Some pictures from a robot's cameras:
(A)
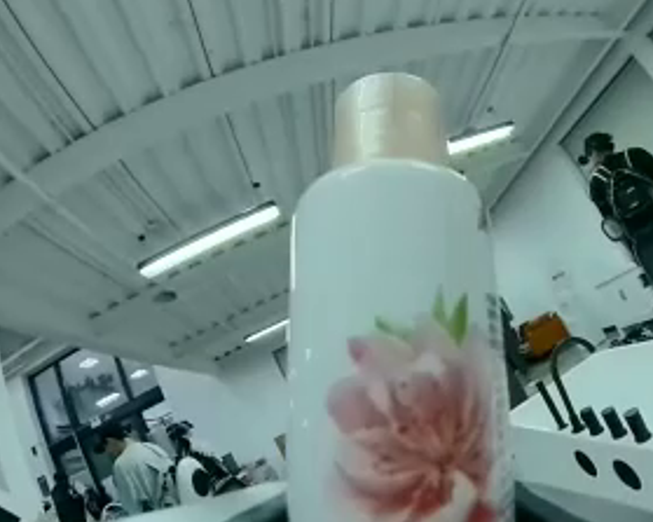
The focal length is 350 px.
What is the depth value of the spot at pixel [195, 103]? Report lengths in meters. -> 2.09
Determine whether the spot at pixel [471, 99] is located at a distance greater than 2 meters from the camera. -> yep
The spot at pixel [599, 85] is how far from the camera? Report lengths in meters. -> 3.13
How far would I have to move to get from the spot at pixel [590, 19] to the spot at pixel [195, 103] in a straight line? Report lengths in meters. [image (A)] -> 3.52
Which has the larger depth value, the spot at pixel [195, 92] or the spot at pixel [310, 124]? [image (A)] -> spot at pixel [310, 124]
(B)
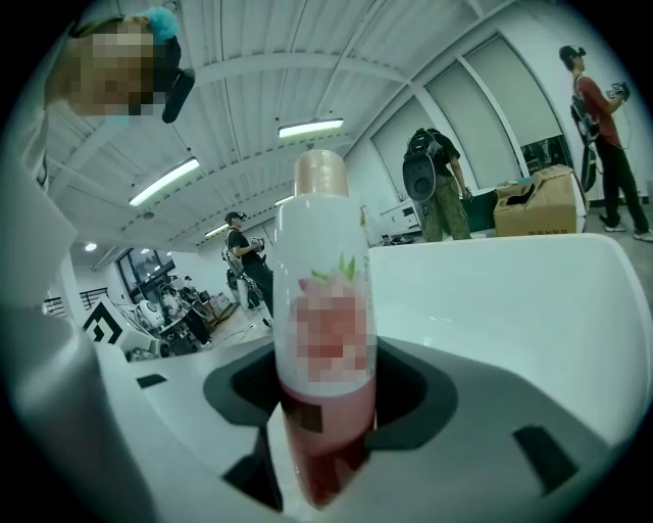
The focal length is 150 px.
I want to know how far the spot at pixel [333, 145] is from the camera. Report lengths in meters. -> 3.32
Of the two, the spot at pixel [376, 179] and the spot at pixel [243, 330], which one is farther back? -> spot at pixel [376, 179]
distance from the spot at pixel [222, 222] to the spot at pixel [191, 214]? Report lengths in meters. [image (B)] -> 1.16
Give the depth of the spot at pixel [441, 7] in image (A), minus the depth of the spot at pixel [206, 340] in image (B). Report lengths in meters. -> -0.60
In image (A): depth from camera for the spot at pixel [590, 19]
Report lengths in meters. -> 2.51
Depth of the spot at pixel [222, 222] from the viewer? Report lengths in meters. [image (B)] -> 4.33
